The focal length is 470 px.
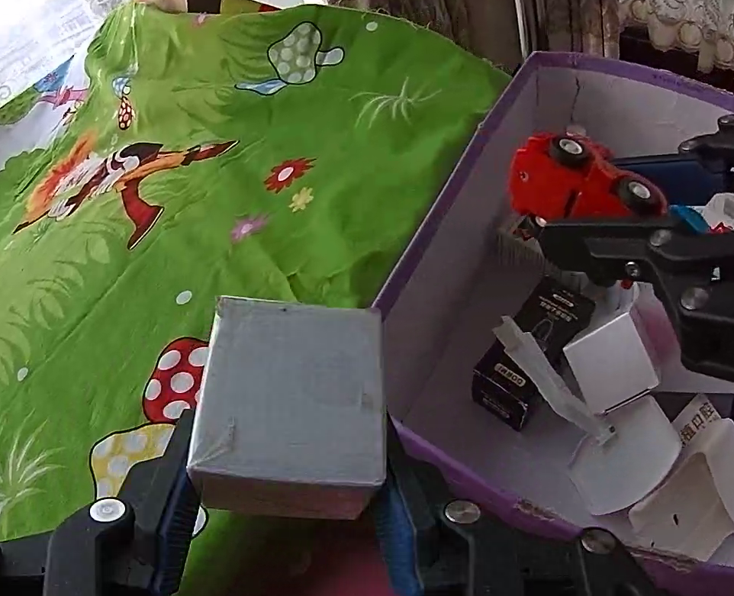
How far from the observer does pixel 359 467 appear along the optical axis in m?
0.09

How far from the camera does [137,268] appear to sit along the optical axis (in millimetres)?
273

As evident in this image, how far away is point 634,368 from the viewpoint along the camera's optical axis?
0.668 feet

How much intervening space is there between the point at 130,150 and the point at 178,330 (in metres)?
0.26

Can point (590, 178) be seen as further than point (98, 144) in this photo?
No

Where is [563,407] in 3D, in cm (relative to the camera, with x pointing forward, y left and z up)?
(22.8, -10.5, -5.6)

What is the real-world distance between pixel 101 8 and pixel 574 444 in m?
0.73

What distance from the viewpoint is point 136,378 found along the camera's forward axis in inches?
8.60

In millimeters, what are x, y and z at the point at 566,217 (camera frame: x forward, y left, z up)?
(143, -66, 26)

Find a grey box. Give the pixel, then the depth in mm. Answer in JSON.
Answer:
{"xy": [290, 403], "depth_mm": 94}

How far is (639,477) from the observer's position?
209 mm

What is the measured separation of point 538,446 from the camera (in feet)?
0.83

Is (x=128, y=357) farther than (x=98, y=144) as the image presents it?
No

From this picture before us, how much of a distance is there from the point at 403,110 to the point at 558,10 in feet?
4.17

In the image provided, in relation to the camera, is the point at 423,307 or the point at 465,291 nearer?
the point at 423,307

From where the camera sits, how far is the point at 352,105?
0.31 meters

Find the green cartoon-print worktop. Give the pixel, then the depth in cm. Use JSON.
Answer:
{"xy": [61, 244], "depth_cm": 31.9}

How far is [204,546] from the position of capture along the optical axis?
0.526ft

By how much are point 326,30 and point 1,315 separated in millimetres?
354
